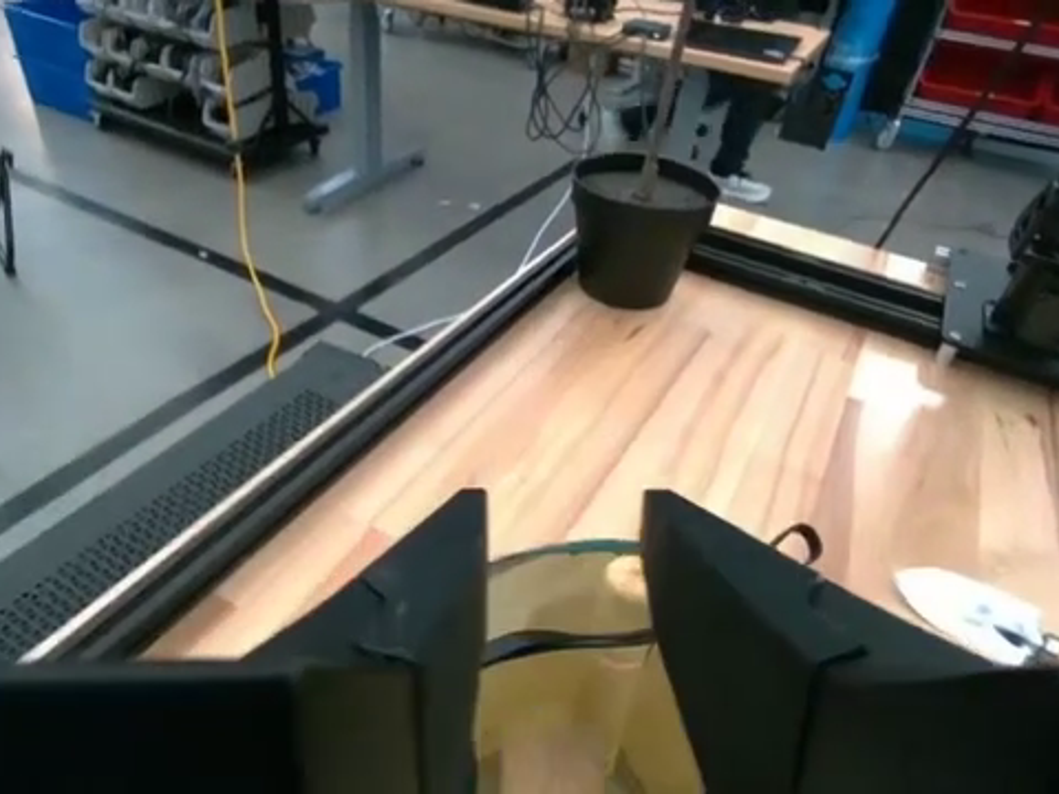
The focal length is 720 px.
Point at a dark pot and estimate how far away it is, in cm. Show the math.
Location: (638, 234)
Endpoints: (576, 230), (704, 230)
Size in pixels = 704 - 576 = 128 px
True size ≈ 10.1 cm
Distance = focal length * true size / size in pixels = 720 * 10.1 / 128 = 56.8 cm
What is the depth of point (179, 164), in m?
2.834
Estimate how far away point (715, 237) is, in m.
0.700
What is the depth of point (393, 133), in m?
3.334
